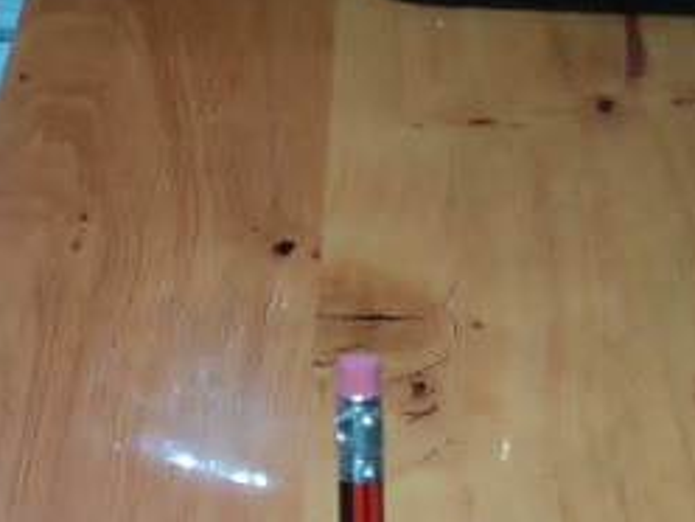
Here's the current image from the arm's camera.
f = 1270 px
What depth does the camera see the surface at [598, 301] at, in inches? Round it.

around 21 in

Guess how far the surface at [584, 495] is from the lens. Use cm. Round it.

around 47 cm

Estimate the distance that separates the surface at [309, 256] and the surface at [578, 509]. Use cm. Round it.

around 15 cm

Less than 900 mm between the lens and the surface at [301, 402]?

yes

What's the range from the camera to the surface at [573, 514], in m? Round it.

around 0.47 m

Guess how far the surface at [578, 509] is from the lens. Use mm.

around 470 mm

